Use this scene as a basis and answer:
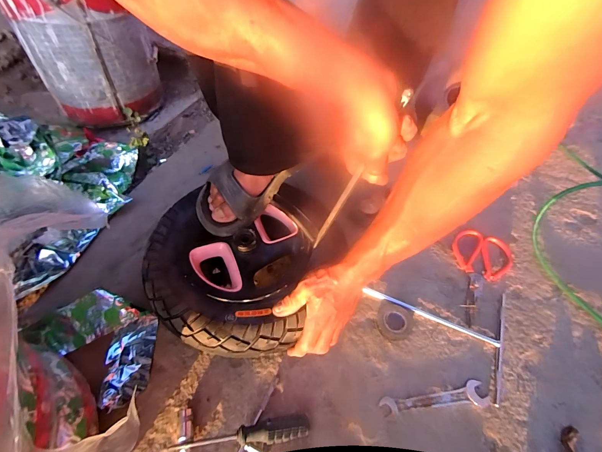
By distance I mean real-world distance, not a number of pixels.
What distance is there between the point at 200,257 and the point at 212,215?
0.075 meters

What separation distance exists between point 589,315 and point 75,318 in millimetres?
839

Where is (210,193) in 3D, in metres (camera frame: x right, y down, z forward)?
(-0.160, -0.058, 0.535)

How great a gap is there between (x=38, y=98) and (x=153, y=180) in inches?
23.74

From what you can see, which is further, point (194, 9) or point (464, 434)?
point (464, 434)

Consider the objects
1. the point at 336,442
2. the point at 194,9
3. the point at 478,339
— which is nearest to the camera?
the point at 194,9

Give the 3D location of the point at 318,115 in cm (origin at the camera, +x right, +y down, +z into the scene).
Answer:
(3.1, -20.3, 56.2)

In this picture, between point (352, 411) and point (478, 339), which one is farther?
point (478, 339)

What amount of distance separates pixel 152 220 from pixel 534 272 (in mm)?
765

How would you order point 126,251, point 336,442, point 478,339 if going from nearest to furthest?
point 336,442, point 478,339, point 126,251

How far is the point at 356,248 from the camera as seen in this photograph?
1.260 ft

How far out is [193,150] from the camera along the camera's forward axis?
0.815 m

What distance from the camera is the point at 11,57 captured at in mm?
928

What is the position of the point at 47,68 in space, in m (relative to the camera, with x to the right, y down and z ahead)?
(-0.573, -0.353, 0.676)

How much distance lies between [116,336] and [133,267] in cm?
12.9

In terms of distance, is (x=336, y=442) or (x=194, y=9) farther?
(x=336, y=442)

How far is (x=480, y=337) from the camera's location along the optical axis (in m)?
0.507

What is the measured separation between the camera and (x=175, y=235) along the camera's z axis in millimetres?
514

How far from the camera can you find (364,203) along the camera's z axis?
0.651 metres

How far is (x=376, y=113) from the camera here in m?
0.305

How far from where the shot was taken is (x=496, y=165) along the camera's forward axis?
0.771ft

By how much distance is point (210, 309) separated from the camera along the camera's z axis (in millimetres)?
435

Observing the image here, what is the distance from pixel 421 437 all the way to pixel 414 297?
0.686 feet
